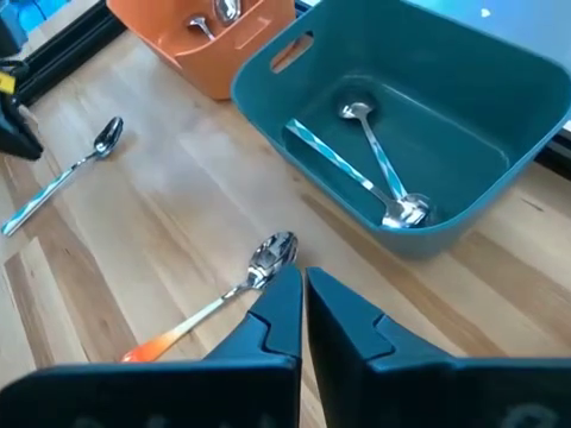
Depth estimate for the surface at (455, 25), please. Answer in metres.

0.261 metres.

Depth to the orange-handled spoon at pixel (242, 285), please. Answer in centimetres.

30.4 centimetres.

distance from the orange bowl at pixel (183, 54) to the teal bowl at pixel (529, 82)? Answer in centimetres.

26.4 centimetres.

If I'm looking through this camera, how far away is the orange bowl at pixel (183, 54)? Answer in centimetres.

33.4 centimetres.

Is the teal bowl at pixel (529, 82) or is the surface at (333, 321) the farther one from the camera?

The teal bowl at pixel (529, 82).

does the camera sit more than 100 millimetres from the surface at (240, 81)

Yes.

